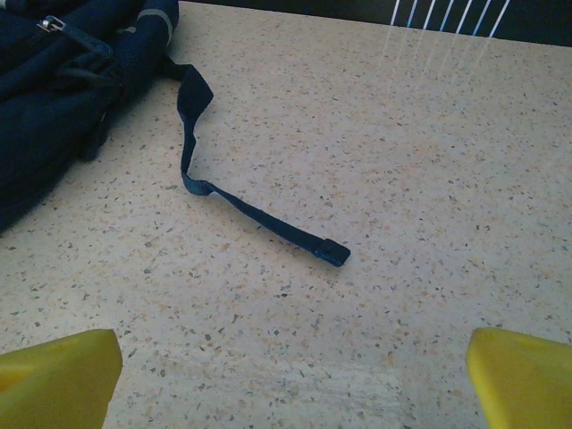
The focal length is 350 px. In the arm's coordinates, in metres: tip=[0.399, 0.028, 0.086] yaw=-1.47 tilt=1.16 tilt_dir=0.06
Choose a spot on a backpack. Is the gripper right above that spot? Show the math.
Backpack: at (78, 58)
Going straight down, the gripper lands at: (279, 409)
Offset right in the image ≈ -0.131 m
Offset up in the image ≈ 0.182 m
Image right, in the arm's axes = (cos(yaw), sin(yaw)) = (cos(-1.47), sin(-1.47)) = (0.101, -0.995)
Image up, in the arm's axes = (-sin(yaw), cos(yaw)) = (0.995, 0.101)
Move = offset right × image right + offset up × image up = -0.131 × (0.101, -0.995) + 0.182 × (0.995, 0.101) = (0.168, 0.149) m
Target = tip + move = (0.399, 0.028) + (0.168, 0.149) = (0.567, 0.177) m
Length of the move = √(0.168² + 0.149²) = 0.225 m
Lined up (within 0.02 m)? 0.225 ≥ 0.02, so no
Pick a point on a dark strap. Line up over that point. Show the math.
Dark strap: at (195, 94)
Going straight down, the gripper lands at: (279, 409)
Offset right in the image ≈ -0.068 m
Offset up in the image ≈ 0.207 m
Image right, in the arm's axes = (cos(yaw), sin(yaw)) = (cos(-1.47), sin(-1.47)) = (0.101, -0.995)
Image up, in the arm's axes = (-sin(yaw), cos(yaw)) = (0.995, 0.101)
Move = offset right × image right + offset up × image up = -0.068 × (0.101, -0.995) + 0.207 × (0.995, 0.101) = (0.199, 0.089) m
Target = tip + move = (0.399, 0.028) + (0.199, 0.089) = (0.598, 0.117) m
Length of the move = √(0.199² + 0.089²) = 0.218 m
Lined up to begin with (within 0.02 m)? 0.218 ≥ 0.02, so no
